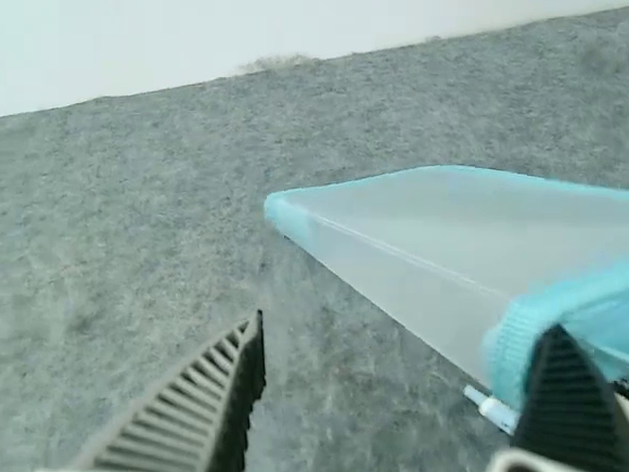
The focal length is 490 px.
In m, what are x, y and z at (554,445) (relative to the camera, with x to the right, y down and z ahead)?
(0.038, 0.033, 0.078)

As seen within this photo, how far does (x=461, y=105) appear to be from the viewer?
0.334 meters

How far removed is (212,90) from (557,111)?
246mm

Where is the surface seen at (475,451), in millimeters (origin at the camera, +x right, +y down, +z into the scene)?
(67, 90, 204)

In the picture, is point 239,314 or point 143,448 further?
point 239,314

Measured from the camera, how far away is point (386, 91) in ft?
1.161

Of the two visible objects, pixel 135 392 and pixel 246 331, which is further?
pixel 135 392

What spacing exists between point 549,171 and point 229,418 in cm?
26.1

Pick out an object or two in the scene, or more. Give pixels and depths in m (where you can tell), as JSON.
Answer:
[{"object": "pouch", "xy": [460, 254]}, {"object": "grey desk", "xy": [103, 254], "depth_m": 0.288}]

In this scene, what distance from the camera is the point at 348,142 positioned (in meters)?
0.325

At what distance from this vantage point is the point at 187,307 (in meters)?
0.259

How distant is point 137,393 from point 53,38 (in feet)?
0.890

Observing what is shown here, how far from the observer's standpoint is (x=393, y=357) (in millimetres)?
231

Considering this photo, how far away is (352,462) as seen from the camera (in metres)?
0.206

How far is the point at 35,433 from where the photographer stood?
22.6cm

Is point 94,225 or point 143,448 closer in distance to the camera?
point 143,448

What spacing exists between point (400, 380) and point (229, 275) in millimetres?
108

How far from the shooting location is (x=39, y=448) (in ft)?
0.728
